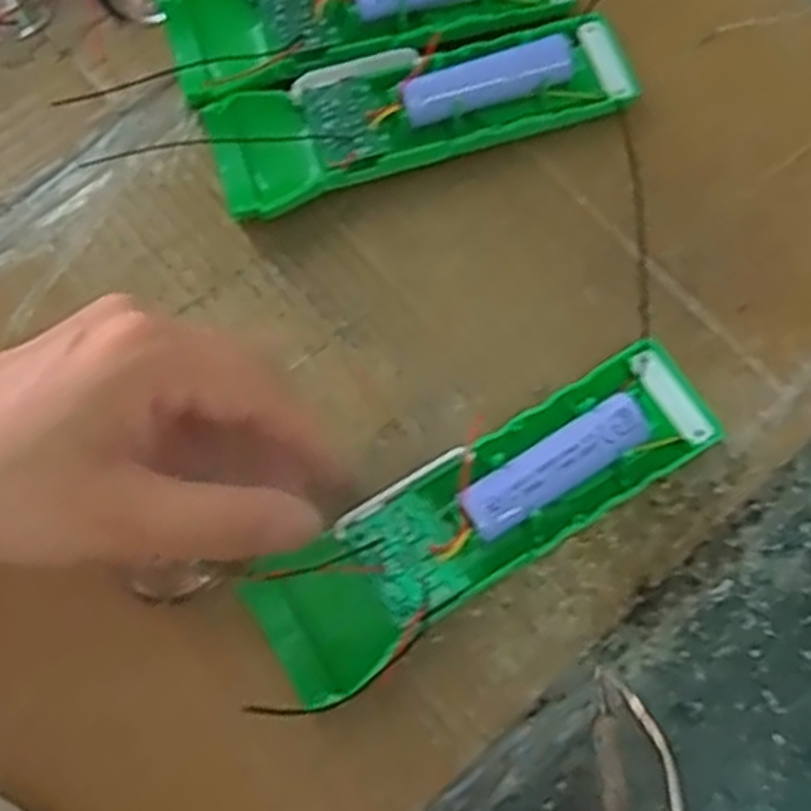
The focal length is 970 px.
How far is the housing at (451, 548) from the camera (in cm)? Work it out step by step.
Edges: (247, 708), (705, 404)
Physical span ≈ 17.9 cm
Span in pixels = √((705 − 247)² + (708 − 404)²) = 550 px
Depth = focal length × physical span / span in pixels = 970 × 17.9 / 550 = 31.6 cm
